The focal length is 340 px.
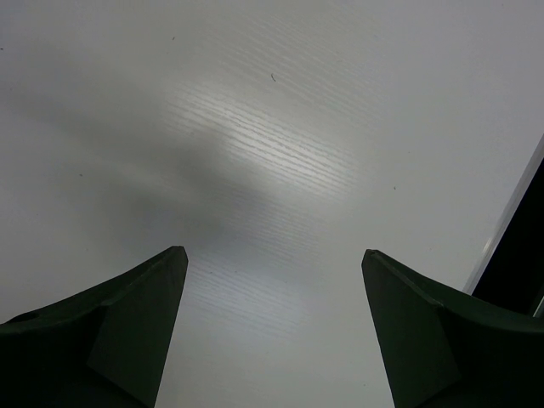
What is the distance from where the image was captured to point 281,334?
29.5 centimetres

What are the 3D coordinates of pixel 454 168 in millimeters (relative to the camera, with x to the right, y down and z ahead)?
(156, -35, 294)

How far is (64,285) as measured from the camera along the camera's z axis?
9.85 inches

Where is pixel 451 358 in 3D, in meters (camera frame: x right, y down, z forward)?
(0.039, 0.034, 0.074)

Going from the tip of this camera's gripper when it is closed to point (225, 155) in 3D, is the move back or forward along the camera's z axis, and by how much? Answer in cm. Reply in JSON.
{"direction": "forward", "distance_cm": 10.5}

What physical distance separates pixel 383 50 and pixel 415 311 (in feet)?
0.76

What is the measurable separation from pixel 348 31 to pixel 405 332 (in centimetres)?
23.0

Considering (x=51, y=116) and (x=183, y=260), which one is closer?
(x=183, y=260)

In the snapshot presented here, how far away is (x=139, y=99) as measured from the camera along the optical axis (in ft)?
0.77

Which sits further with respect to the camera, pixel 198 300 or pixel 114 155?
pixel 198 300

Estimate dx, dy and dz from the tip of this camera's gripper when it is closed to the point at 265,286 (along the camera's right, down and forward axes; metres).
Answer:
(-0.008, 0.045, 0.133)

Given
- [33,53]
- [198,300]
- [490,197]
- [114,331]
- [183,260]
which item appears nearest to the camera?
[114,331]

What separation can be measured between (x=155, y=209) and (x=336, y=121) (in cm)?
15.6

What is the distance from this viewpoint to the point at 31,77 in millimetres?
219

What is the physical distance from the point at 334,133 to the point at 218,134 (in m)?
0.09

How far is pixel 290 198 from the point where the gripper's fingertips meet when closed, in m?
0.13

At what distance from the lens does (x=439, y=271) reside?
0.31 m

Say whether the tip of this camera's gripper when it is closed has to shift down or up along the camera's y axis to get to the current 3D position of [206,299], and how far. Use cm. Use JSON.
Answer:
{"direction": "down", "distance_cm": 5.4}

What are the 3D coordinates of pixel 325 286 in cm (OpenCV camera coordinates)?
(4.1, 6.9, 29.3)

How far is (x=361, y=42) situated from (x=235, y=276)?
0.688ft

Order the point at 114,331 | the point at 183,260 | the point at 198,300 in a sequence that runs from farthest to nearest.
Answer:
the point at 198,300, the point at 183,260, the point at 114,331

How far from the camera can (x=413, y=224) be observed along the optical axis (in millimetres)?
298

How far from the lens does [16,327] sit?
61mm

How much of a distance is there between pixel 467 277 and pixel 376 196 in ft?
0.43

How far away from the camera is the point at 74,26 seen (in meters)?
0.22

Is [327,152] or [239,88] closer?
[239,88]

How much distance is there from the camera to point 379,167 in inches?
11.03
